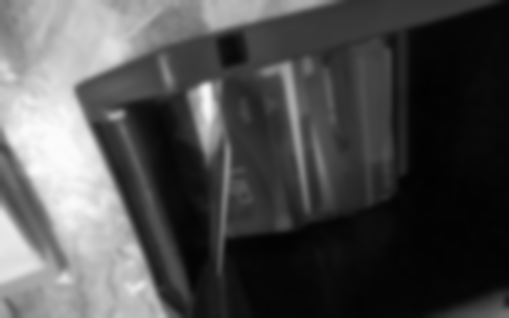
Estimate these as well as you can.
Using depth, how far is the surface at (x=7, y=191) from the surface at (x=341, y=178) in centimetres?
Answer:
18.5 cm
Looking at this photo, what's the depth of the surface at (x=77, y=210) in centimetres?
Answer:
12.8 cm
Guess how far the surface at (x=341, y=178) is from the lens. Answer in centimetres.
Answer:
14.6 cm
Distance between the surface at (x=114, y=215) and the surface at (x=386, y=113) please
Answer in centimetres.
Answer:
16.7 cm
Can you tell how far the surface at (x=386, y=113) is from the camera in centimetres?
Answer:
14.2 cm
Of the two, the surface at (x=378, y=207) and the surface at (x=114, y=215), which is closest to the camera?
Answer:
the surface at (x=114, y=215)
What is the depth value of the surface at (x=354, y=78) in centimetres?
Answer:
12.8 cm
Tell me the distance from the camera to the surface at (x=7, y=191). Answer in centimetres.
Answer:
11.0 cm
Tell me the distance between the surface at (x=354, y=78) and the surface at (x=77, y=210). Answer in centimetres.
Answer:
16.9 cm
